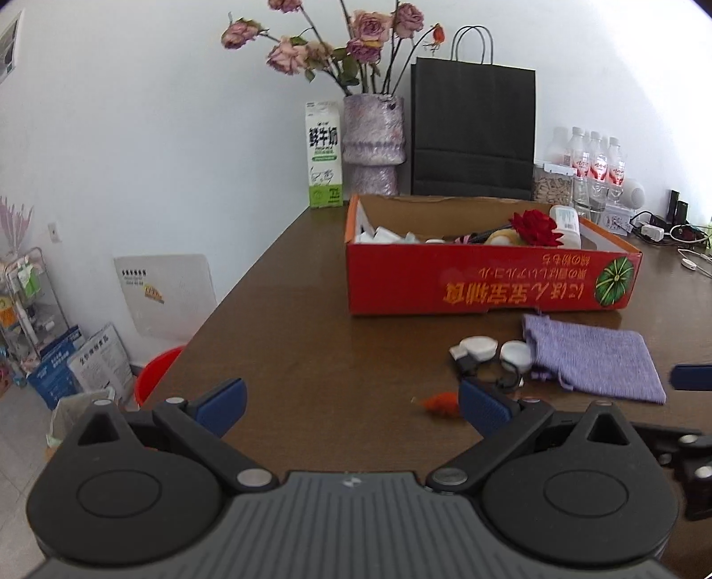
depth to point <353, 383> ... 24 cm
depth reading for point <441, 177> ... 64 cm
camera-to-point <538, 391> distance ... 22 cm
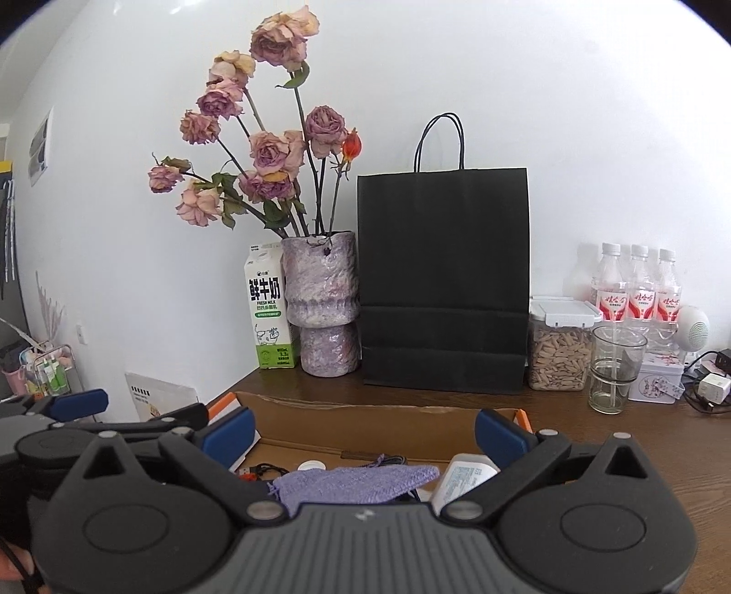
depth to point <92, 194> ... 85 cm
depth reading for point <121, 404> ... 114 cm
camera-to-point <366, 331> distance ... 53 cm
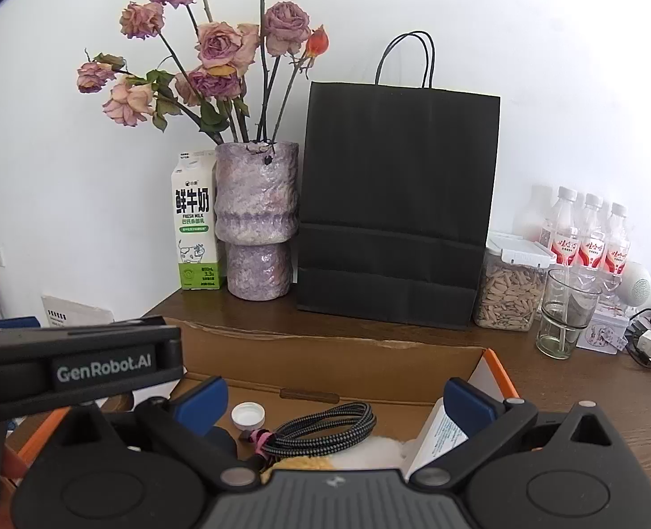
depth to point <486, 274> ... 43 cm
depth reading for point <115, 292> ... 74 cm
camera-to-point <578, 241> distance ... 43 cm
